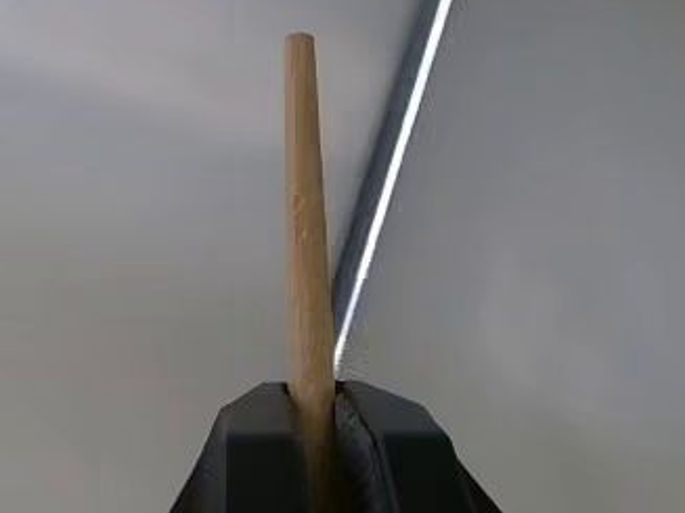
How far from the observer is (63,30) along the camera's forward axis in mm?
489

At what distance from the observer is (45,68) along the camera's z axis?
486 millimetres

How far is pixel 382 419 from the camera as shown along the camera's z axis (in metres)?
0.081

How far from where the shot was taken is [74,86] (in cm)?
49.9

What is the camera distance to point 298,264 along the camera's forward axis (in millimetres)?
105
